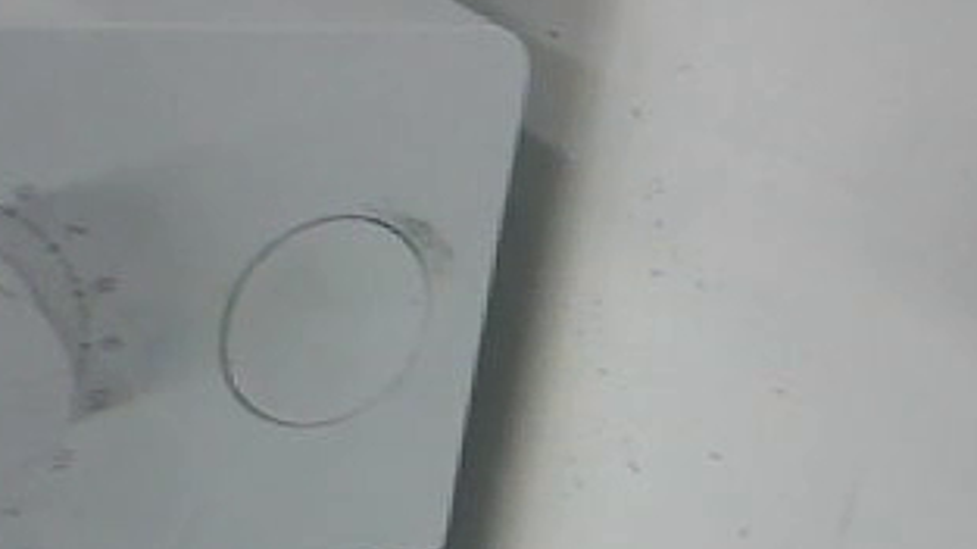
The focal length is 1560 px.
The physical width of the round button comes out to 3.5 cm.
